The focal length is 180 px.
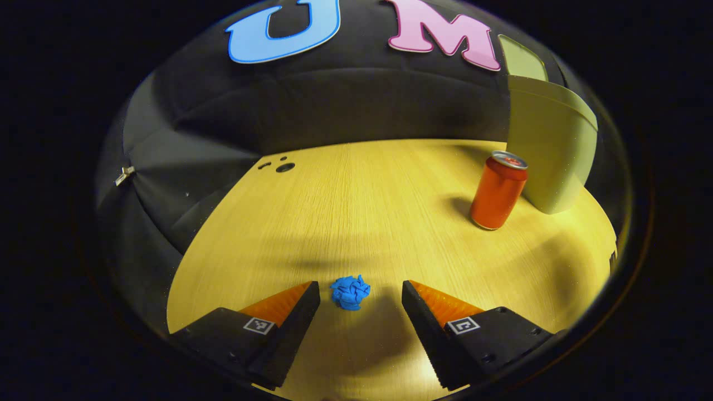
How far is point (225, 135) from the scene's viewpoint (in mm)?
394

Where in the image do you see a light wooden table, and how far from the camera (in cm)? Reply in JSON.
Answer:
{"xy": [362, 211], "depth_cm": 27.9}

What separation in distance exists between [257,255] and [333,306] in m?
0.14

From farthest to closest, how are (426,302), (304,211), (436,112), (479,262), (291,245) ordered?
(436,112)
(304,211)
(291,245)
(479,262)
(426,302)

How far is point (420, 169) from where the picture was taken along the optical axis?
0.38m

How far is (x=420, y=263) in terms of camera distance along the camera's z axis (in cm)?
19.4

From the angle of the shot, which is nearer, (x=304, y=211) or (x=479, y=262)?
(x=479, y=262)

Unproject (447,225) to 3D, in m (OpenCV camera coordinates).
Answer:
(0.132, 0.033, 0.239)

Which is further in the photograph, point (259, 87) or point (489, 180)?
point (259, 87)

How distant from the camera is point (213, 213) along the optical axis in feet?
0.98

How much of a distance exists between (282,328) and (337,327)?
91 millimetres

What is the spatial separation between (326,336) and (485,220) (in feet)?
0.85

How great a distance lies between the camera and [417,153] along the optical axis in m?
0.44

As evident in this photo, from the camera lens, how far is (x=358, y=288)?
15.9cm

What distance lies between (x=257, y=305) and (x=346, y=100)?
481 millimetres

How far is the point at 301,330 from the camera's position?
0.292 ft

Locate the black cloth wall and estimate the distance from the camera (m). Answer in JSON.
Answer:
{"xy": [334, 106], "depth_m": 0.393}

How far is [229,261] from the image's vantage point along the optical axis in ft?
0.67

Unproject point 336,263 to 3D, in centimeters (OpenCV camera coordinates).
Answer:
(-2.6, 7.9, 20.4)
